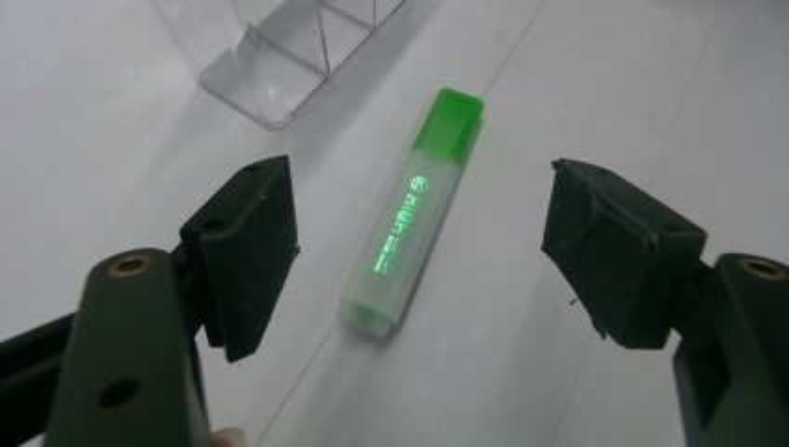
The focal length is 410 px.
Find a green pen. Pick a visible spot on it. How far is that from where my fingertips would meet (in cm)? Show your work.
Where the fingertips would meet: pixel (412, 206), depth ~ 10.8 cm
Green pen: pixel (415, 215), depth ~ 16.9 cm
Forward = object depth - fingertip depth = 16.9 - 10.8 = 6.1 cm
Right of the fingertips ~ 0.4 cm
Down from the fingertips ~ 0.1 cm
Straight-line distance = sqrt(forward**2 + right**2 + down**2) = sqrt(6.1**2 + 0.4**2 + 0.1**2) = 6.1 cm
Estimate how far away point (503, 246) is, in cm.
17.8
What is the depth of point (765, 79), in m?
0.219
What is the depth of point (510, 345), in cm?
16.1
